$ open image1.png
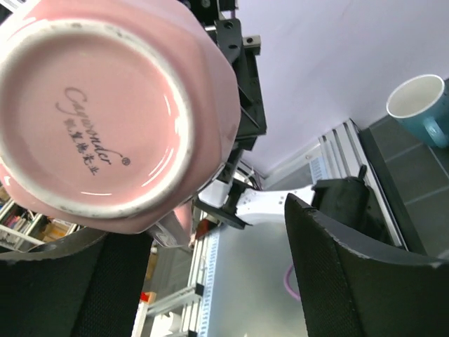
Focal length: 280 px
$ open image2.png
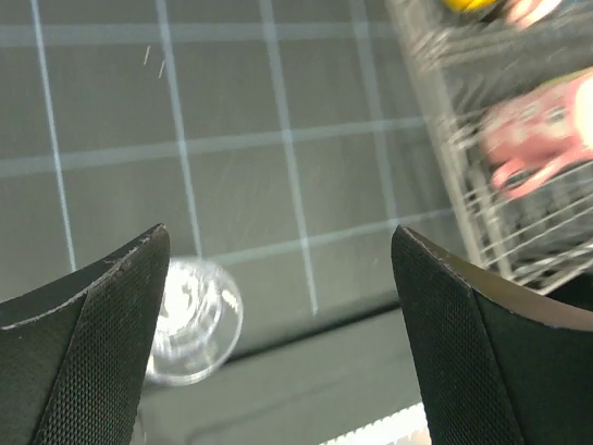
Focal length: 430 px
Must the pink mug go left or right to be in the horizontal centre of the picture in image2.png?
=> Left
